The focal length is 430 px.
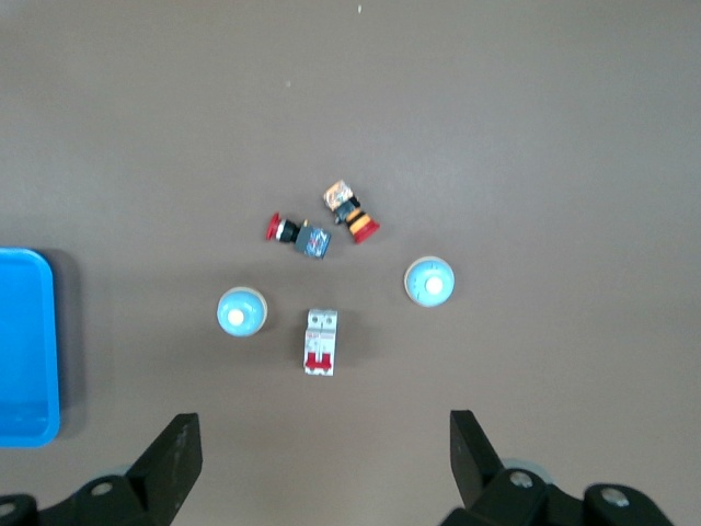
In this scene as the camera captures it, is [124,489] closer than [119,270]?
Yes

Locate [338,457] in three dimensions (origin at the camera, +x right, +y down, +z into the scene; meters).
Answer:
(-0.019, 0.270, 0.591)

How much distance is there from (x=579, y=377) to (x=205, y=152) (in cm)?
58.5

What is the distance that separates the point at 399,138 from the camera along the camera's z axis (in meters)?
0.54

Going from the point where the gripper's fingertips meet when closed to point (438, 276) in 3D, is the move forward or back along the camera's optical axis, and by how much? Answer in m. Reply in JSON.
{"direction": "forward", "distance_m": 0.361}

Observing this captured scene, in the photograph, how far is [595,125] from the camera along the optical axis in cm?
54.0

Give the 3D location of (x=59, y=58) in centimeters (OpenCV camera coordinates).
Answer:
(-37.0, -26.0, 53.0)

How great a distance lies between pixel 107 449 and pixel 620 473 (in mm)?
723

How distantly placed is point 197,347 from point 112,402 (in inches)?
5.72

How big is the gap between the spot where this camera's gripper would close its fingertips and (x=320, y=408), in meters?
0.44

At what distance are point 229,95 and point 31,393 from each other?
1.588 feet

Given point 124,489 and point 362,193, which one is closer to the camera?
point 124,489

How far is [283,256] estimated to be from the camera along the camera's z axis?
559 millimetres

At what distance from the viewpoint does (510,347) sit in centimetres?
57.4

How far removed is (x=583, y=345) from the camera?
573 millimetres

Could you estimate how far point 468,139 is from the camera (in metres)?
0.54

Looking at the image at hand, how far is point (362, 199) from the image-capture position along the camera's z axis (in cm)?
55.1

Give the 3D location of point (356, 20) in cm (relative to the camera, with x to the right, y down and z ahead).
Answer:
(0.5, -30.5, 52.6)

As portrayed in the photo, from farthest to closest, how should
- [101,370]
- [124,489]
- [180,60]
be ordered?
1. [101,370]
2. [180,60]
3. [124,489]

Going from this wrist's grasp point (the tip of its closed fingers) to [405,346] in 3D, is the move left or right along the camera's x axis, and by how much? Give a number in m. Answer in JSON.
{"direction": "right", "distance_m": 0.082}

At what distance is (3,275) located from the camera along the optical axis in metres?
0.55

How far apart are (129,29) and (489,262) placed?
1.792ft

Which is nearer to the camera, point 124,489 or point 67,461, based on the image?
point 124,489

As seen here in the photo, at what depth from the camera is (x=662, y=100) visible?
0.54 meters

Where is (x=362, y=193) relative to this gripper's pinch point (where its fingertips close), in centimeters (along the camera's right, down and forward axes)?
(2.3, -15.2, 38.6)

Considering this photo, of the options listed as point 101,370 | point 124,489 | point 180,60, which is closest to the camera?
point 124,489

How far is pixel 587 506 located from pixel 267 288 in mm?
497
